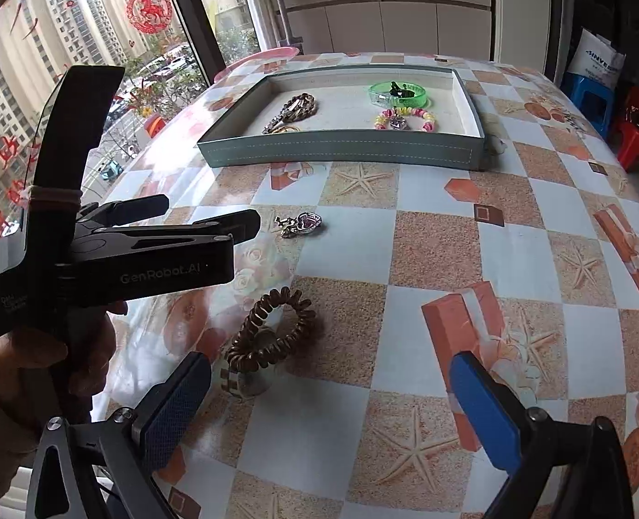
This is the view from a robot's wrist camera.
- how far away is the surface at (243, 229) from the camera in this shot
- 16.6 cm
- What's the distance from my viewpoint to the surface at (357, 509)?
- 10.3 cm
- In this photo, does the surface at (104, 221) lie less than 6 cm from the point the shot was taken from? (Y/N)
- N
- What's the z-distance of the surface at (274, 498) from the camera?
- 11.2 cm
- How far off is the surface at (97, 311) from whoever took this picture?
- 11.9 cm
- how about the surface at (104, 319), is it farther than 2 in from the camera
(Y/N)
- Y
